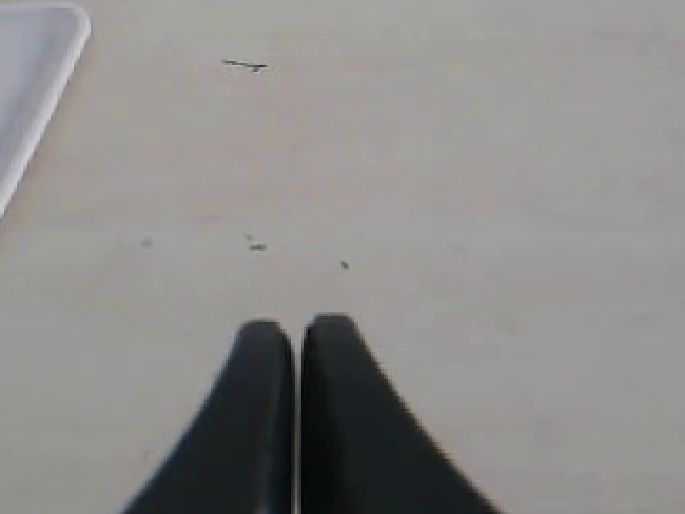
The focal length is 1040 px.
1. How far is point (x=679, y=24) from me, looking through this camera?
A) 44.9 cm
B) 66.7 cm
A)
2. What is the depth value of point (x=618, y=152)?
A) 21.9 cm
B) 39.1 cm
B)
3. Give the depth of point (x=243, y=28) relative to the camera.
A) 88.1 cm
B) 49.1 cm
B)
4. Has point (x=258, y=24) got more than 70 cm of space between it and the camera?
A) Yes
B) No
B)
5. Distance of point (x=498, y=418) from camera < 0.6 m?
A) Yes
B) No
A)
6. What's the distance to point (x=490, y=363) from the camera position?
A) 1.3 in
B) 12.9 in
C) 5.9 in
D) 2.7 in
B)
